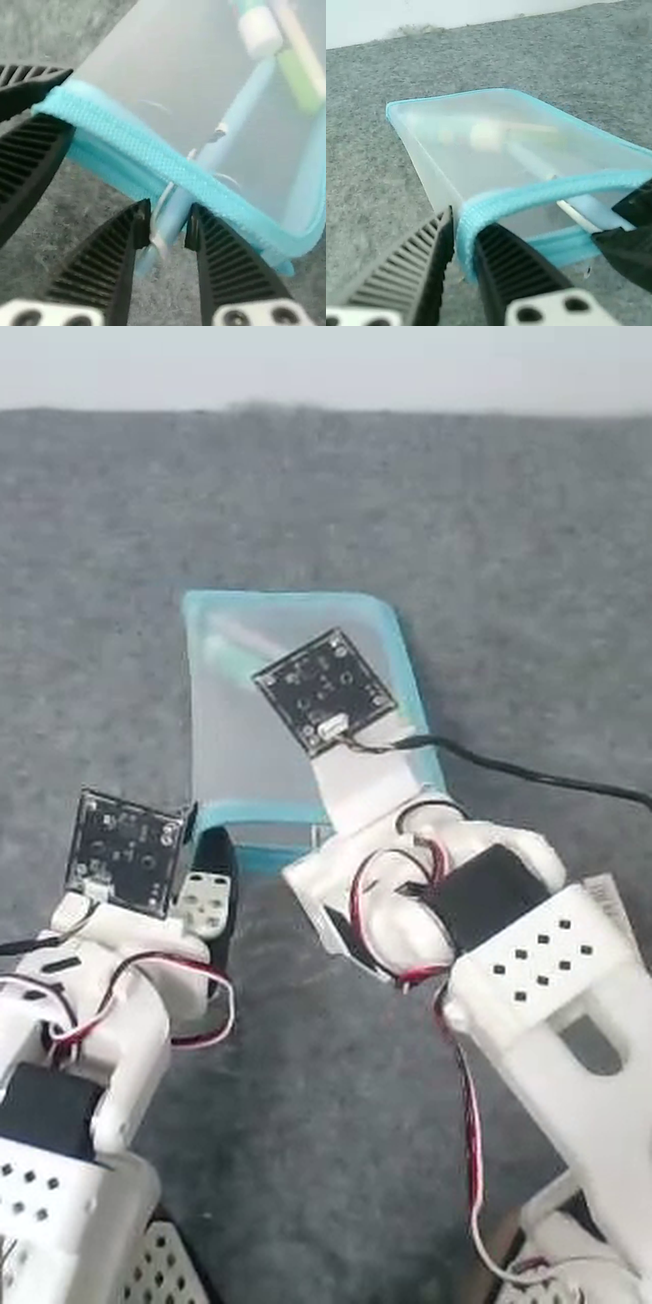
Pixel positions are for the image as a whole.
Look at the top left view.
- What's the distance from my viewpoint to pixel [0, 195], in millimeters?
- 107mm.
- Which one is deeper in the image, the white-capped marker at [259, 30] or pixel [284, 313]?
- The white-capped marker at [259, 30].
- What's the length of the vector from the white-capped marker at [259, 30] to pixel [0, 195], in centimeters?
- 19.3cm.
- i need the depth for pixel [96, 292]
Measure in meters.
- 0.084m.
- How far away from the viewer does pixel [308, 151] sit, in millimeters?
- 198mm.
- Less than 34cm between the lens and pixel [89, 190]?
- Yes.
